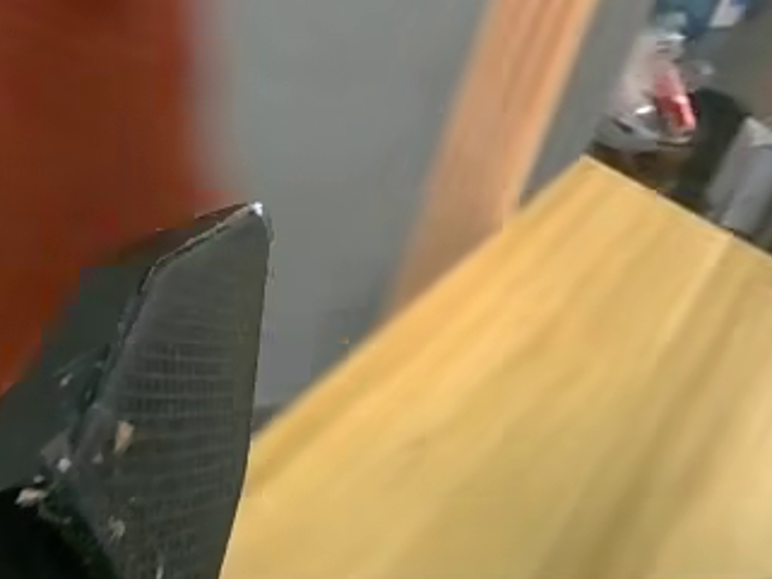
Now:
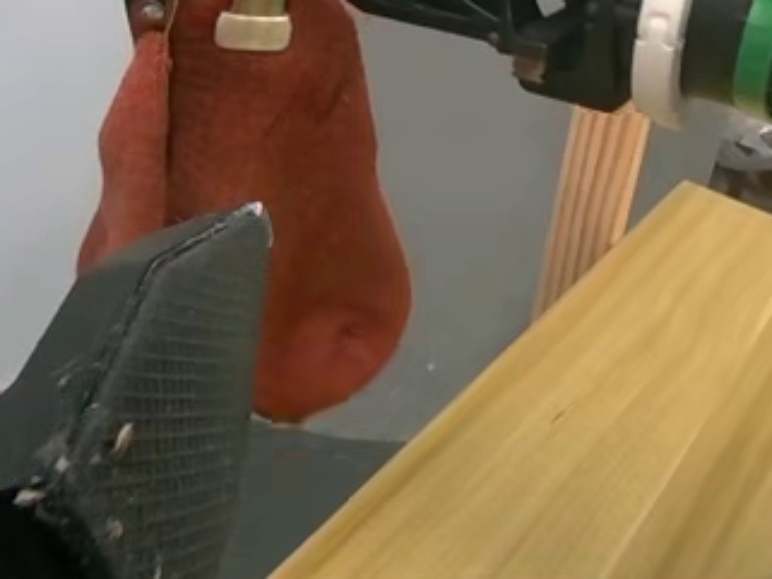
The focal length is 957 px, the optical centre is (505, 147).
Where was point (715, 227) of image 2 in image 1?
[617, 213]
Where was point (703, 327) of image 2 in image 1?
[601, 337]
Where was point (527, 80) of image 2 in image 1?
moved
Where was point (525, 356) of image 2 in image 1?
[383, 361]
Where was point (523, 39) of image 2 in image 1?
moved
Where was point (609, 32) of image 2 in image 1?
moved
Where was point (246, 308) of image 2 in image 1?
on the gripper
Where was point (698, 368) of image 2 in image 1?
[595, 390]
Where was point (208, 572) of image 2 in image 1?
on the gripper
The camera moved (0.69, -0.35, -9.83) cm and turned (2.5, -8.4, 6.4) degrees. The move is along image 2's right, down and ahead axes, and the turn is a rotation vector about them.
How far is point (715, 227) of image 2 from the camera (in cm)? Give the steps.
Match in image 1: (617, 213)
Lens distortion: small
Corrected for the turn = (617, 213) rotated by (-2.5, 8.4, -6.4) degrees = (773, 236)
Disparity in x = 773 − 715 = 58 px
Pixels from centre = 773 − 505 = 268 px
Depth = (focal length × move right − pixels from centre × move ahead) / disparity = (957 × 0.69 − 268 × (-9.83)) / 58 = (660.33 − (-2634.44)) / 58 = 3294.77 / 58 = 56.8 cm
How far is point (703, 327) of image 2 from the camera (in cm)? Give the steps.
Match in image 1: (601, 337)
Lens distortion: small
Corrected for the turn = (601, 337) rotated by (-2.5, 8.4, -6.4) degrees = (771, 366)
Disparity in x = 771 − 703 = 68 px
Pixels from centre = 771 − 505 = 266 px
Depth = (focal length × move right − pixels from centre × move ahead) / disparity = (957 × 0.69 − 266 × (-9.83)) / 68 = (660.33 − (-2614.78)) / 68 = 3275.11 / 68 = 48.2 cm
